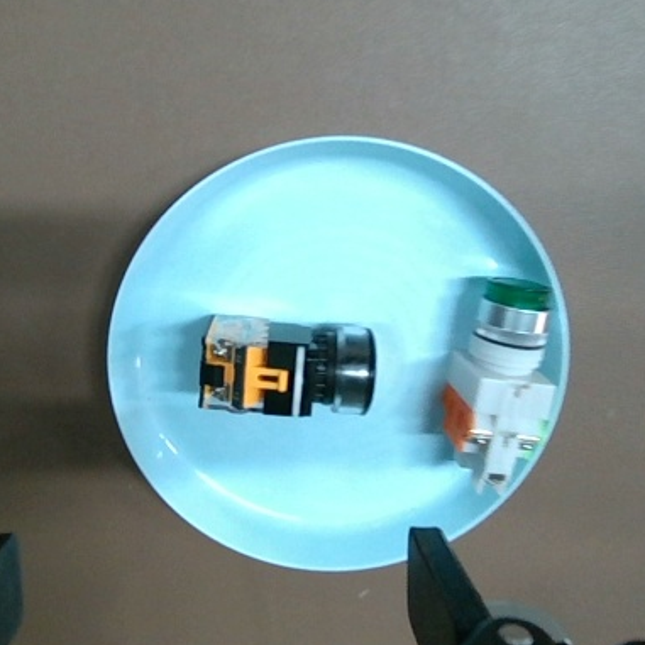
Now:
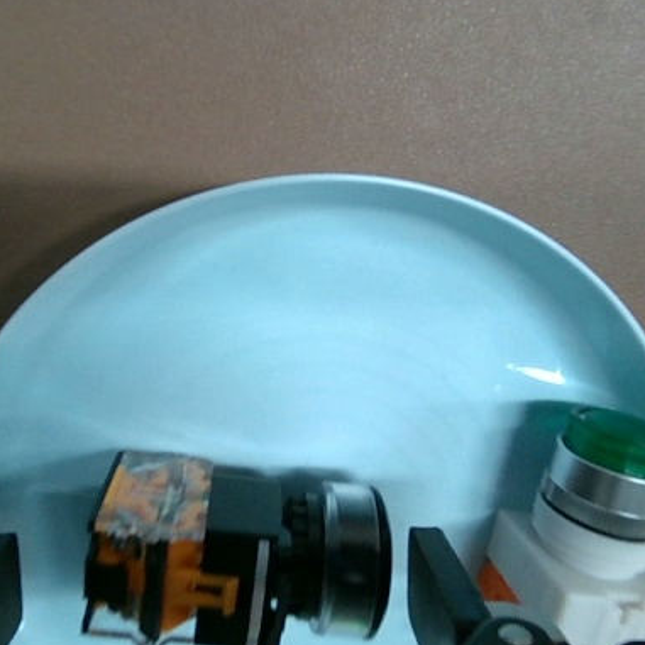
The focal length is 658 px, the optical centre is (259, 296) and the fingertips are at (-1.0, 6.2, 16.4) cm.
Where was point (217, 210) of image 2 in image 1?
[264, 163]
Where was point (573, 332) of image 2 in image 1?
[491, 233]
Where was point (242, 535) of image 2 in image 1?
[289, 343]
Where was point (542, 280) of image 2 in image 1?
[470, 200]
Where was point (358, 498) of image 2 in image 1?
[358, 334]
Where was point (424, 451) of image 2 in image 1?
[401, 311]
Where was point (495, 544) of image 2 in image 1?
[450, 372]
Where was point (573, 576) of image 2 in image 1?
[488, 373]
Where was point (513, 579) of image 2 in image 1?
[458, 386]
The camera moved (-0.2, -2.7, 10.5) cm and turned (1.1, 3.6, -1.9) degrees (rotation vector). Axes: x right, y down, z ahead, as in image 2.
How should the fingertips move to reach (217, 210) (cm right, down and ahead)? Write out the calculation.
Match in image 1: (264, 163)
Lens distortion: small
With the camera's turn undone = (264, 163) rotated by (-1.1, -3.6, 1.9) degrees = (227, 175)
Shift in y = 175 - 210 = -35 px
Pixels from centre = 175 - 296 = -121 px
Depth = (focal length × move down - pixels from centre × move ahead) / shift = (658 × (-2.7) - (-121) × 10.5) / (-35) = (-1776.6 - (-1270.5)) / (-35) = -506.1 / (-35) = 14.5 cm
Right of the camera = (x - centre x) × depth / focal length = (217 - 259) × 14.5 / 658 = -0.9 cm
Down from the camera = (y - centre y) × depth / focal length = (210 - 296) × 14.5 / 658 = -1.9 cm
From the fingertips = (right, down, depth) - fingertips = (-0.9, -1.9, 14.5) - (-1.0, 6.2, 16.4) = (0.1, -8.1, -1.9) cm
Would closing now pinch that exact spot? no
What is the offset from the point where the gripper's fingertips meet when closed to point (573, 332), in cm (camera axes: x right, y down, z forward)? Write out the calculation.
Match in image 1: (491, 233)
Lens distortion: small
With the camera's turn undone = (491, 233) rotated by (-1.1, -3.6, 1.9) degrees = (447, 254)
Shift in x = 447 - 573 = -126 px
Pixels from centre = 447 - 259 = 188 px
Depth = (focal length × move right - pixels from centre × move ahead) / shift = (658 × (-0.2) - 188 × 10.5) / (-126) = (-131.6 - 1974) / (-126) = -2105.6 / (-126) = 16.7 cm
Right of the camera = (x - centre x) × depth / focal length = (573 - 259) × 16.7 / 658 = 8.0 cm
Down from the camera = (y - centre y) × depth / focal length = (332 - 296) × 16.7 / 658 = 0.9 cm
From the fingertips = (right, down, depth) - fingertips = (8.0, 0.9, 16.7) - (-1.0, 6.2, 16.4) = (9.0, -5.3, 0.3) cm
Would closing now pinch that exact spot? no
